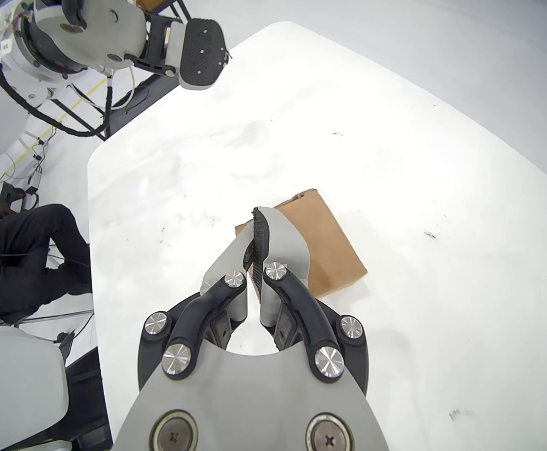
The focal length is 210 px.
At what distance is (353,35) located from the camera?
132.0 centimetres

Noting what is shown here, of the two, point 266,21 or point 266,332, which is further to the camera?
point 266,21

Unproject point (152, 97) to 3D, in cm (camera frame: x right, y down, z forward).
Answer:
(-60.6, -69.5, 113.9)

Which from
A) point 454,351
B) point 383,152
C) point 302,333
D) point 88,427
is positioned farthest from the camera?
point 88,427

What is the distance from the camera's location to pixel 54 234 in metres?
0.83

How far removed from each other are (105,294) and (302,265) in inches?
14.19

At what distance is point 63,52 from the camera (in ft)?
0.49

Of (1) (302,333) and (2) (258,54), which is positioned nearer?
(1) (302,333)

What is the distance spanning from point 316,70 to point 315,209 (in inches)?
12.36

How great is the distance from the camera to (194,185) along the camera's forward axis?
345 millimetres

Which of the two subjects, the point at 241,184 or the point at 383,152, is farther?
the point at 241,184

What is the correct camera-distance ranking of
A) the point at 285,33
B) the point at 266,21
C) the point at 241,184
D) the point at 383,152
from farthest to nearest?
1. the point at 266,21
2. the point at 285,33
3. the point at 241,184
4. the point at 383,152

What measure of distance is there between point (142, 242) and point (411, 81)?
4.842 feet

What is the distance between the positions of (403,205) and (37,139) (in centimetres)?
327.0

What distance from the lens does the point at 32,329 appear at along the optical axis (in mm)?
1068

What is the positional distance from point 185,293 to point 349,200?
24.2cm

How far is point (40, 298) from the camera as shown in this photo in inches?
28.26

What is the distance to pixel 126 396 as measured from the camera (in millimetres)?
247

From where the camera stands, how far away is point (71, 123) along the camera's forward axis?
6.785ft

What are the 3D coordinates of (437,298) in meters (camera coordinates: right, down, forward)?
(0.168, 0.074, 0.182)

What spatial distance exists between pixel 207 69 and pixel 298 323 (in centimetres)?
21.0

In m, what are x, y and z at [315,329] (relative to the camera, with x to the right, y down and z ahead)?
(0.017, 0.034, 0.064)

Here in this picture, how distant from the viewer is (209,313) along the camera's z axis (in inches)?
2.76
